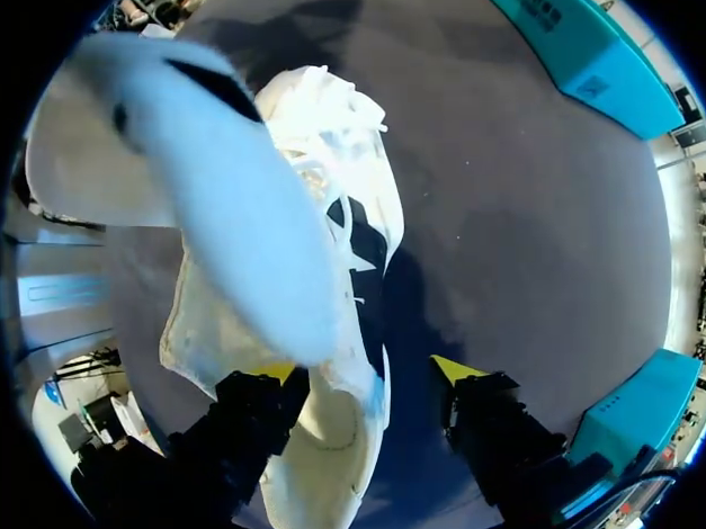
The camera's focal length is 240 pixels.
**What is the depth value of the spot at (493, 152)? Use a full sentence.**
Looking through the camera, the spot at (493, 152) is about 15.9 cm away.

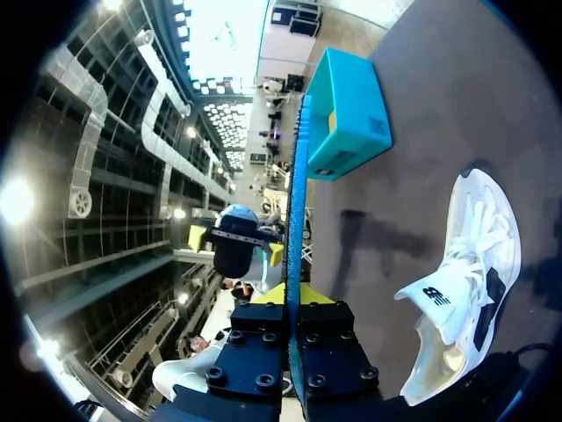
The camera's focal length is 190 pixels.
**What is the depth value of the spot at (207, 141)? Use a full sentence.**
Looking through the camera, the spot at (207, 141) is about 697.7 cm away.

